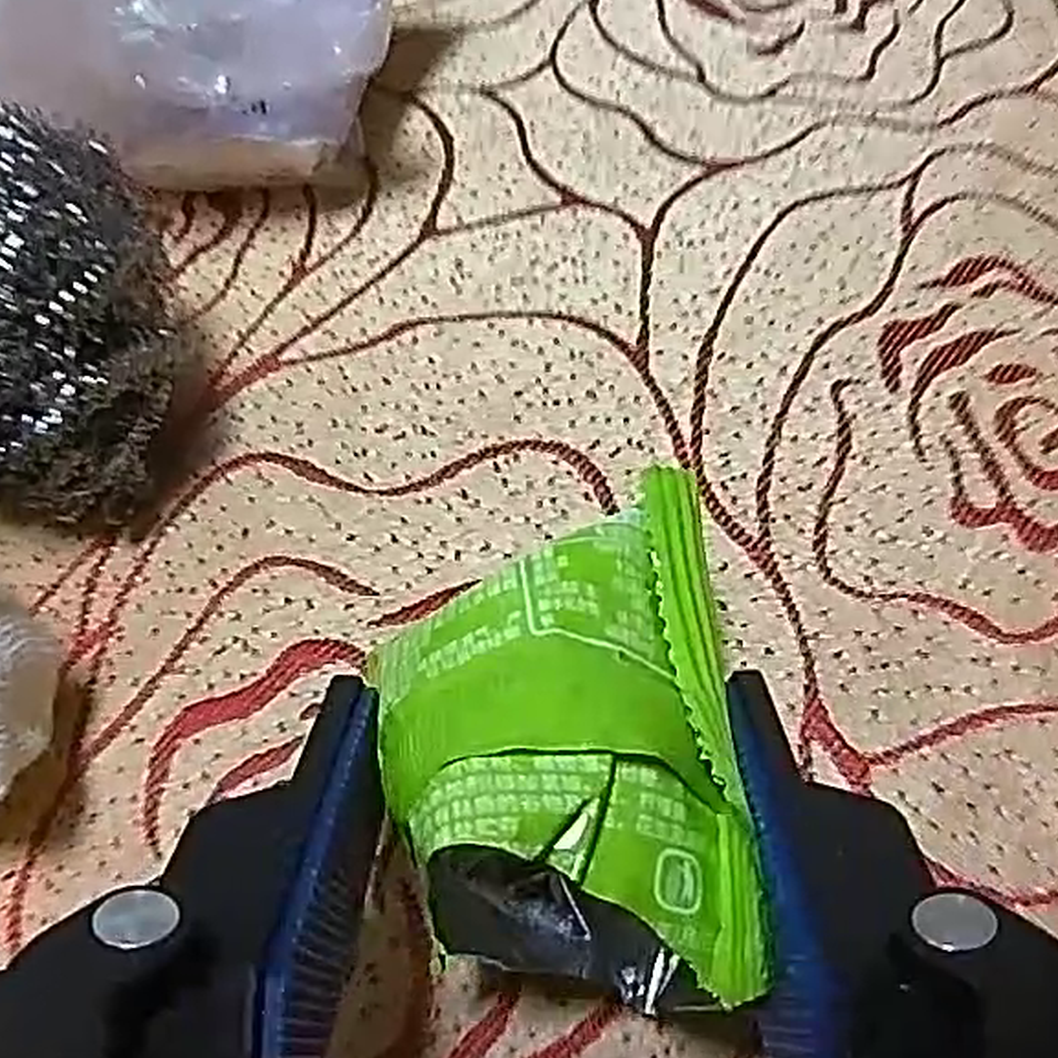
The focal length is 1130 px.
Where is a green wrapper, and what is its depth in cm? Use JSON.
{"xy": [560, 767], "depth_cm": 9.6}
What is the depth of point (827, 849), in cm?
8.6
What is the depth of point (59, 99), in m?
0.186
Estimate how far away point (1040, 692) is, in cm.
13.2
